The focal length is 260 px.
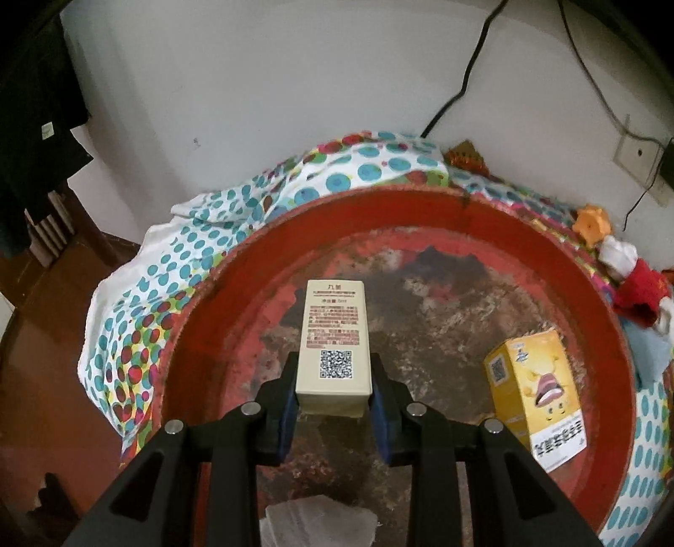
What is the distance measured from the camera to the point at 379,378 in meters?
0.093

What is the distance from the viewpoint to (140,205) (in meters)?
0.712

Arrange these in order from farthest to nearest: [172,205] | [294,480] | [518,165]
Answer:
1. [172,205]
2. [518,165]
3. [294,480]

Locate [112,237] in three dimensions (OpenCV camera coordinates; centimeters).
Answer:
(-131.4, -31.3, 110.4)

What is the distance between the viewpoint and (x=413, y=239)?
0.209m

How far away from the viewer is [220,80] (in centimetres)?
30.0

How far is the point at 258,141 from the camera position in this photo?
0.393 metres

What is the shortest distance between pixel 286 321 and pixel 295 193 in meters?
0.139

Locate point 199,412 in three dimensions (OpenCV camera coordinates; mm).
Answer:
(-78, 72, 126)

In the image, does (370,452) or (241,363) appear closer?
(370,452)

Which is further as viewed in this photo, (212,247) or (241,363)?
(212,247)

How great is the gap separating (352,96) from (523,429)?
0.397 metres

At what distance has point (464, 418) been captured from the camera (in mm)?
126

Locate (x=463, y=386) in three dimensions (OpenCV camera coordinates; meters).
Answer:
(0.081, 0.059, 0.138)

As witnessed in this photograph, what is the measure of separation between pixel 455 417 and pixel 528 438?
4.8 centimetres

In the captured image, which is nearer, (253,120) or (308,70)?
(308,70)

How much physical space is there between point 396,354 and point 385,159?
20.6cm

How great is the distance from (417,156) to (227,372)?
282 mm

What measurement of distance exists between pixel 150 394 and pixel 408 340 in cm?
28.7

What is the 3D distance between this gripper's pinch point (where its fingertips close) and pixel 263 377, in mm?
48

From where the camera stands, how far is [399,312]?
17.0 cm

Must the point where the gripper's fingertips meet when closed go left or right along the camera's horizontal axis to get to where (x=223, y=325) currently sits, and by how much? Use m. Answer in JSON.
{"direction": "left", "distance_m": 0.071}

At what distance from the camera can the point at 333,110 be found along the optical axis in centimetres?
31.0

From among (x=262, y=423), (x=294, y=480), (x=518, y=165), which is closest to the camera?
(x=262, y=423)

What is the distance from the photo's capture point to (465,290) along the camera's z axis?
178mm

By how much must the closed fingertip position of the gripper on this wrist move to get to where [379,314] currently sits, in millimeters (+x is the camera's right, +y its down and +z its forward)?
(32, -19, 40)

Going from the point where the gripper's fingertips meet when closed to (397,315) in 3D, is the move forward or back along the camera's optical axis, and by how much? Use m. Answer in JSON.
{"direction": "forward", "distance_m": 0.039}
